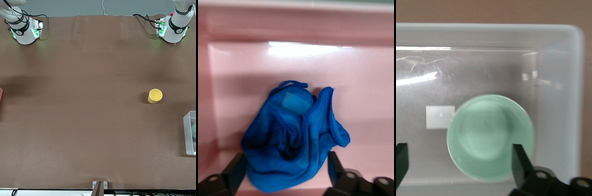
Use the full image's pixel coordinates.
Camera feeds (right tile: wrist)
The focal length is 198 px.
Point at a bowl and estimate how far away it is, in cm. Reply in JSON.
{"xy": [490, 134], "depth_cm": 31.6}
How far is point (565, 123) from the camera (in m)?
0.240
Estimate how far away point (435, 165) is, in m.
0.313
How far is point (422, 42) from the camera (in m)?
0.287
